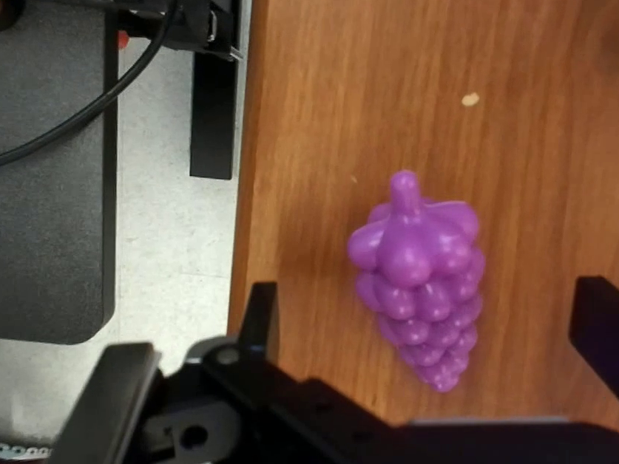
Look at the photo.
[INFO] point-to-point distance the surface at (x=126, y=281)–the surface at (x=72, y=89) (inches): 32.7
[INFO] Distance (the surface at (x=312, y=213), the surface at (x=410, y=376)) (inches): 3.0
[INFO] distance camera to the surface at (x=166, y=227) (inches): 39.5
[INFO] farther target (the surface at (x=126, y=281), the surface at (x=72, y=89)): surface at (x=126, y=281)
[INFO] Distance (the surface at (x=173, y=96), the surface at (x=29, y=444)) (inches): 29.7
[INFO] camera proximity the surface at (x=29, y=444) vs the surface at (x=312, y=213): surface at (x=312, y=213)
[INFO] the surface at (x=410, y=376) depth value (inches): 8.5
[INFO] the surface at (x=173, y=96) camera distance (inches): 37.3
